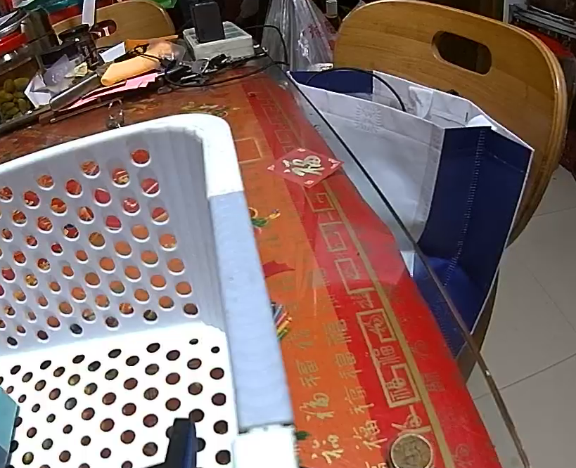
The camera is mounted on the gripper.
(1) What depth would a depth sensor at the camera report for the point at (301,319)?
(A) 6.1 in (B) 9.8 in (C) 15.9 in
Solution: (B)
(2) How far off is the point at (452,424) from the point at (436,340)?
(A) 9.9 in (B) 1.0 in (C) 2.1 in (D) 4.6 in
Solution: (C)
(3) Which object has the greater depth, the point at (452,424) or the point at (436,340)?
(A) the point at (452,424) (B) the point at (436,340)
Solution: (B)
